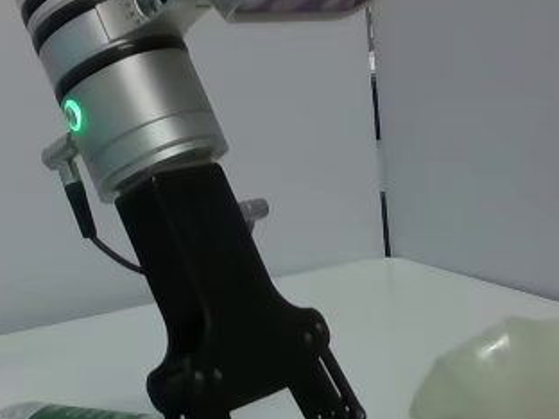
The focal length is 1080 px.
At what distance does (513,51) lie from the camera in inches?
30.98

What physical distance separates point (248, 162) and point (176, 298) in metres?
0.54

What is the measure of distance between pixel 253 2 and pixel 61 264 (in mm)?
560

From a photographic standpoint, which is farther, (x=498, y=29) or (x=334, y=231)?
(x=334, y=231)

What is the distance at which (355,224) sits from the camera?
971 mm

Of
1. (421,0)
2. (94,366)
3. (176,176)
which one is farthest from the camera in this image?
(421,0)

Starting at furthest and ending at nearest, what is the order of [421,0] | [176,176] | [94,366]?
[421,0] → [94,366] → [176,176]

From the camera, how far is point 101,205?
2.903 feet

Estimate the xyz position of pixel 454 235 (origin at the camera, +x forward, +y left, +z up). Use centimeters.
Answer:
(89.0, -14.2, -2.1)

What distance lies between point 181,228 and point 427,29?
0.53m

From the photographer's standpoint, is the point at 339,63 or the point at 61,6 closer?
the point at 61,6

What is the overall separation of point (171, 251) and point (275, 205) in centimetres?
55.2

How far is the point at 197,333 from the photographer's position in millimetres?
388

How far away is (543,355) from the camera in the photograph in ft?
1.74

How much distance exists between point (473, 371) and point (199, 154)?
187 mm

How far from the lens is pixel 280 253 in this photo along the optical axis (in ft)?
3.12

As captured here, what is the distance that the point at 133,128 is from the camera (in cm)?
39.6

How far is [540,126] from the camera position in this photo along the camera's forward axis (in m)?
0.77

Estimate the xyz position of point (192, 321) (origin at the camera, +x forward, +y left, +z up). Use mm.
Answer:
(390, 31, -41)

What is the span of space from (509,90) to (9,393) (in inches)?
16.17

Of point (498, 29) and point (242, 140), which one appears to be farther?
point (242, 140)

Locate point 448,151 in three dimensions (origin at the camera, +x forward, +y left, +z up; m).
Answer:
(0.877, -0.135, 0.046)

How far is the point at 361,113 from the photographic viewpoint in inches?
37.67
